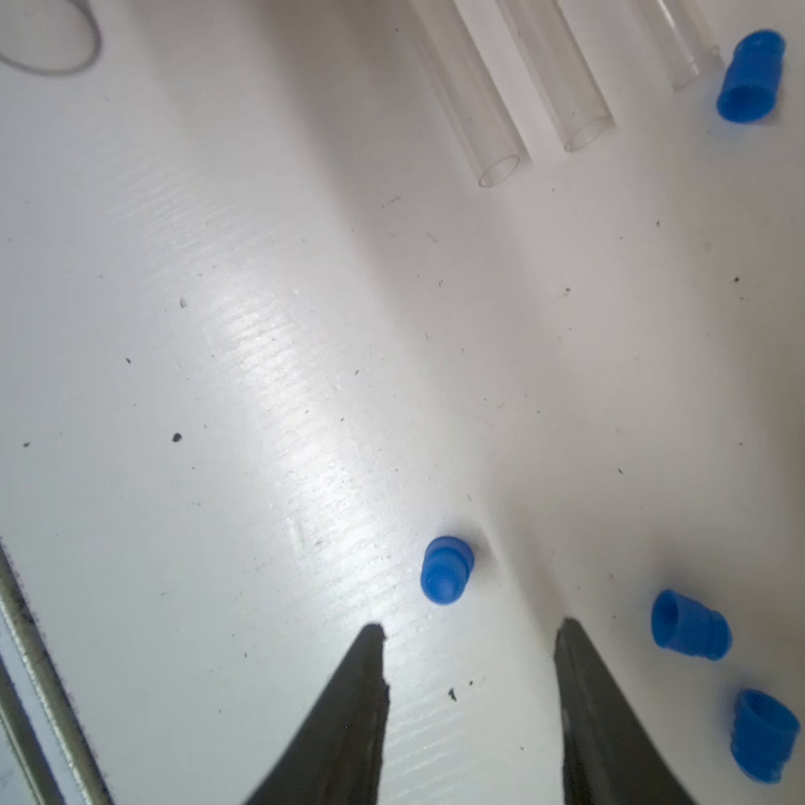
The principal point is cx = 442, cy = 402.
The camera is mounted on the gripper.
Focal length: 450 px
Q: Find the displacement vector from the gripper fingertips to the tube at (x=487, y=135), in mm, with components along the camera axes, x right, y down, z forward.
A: (9, -132, 58)
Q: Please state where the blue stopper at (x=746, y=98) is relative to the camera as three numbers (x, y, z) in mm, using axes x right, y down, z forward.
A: (90, -86, 141)
